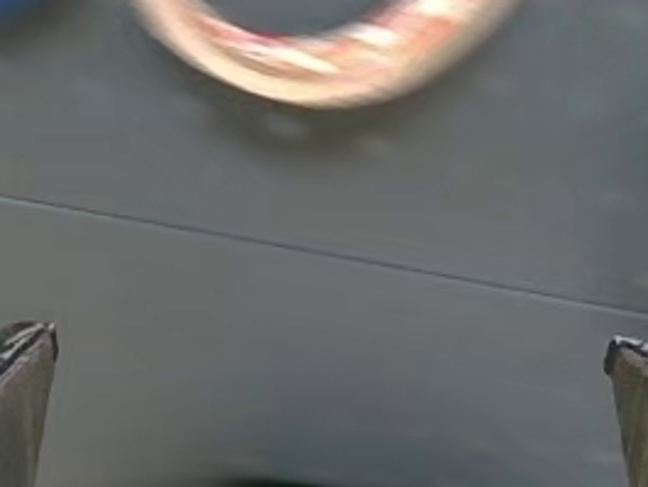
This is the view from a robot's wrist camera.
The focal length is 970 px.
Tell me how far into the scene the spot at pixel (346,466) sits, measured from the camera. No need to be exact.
Approximately 32 cm.
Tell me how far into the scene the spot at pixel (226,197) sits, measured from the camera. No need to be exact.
Approximately 26 cm.
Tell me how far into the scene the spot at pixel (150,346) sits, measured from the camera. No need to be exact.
Approximately 28 cm.
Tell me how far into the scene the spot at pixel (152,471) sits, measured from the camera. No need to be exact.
Approximately 31 cm.
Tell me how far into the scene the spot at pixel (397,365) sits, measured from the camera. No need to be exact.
Approximately 30 cm.
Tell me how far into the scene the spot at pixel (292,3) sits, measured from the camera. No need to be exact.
Approximately 22 cm.
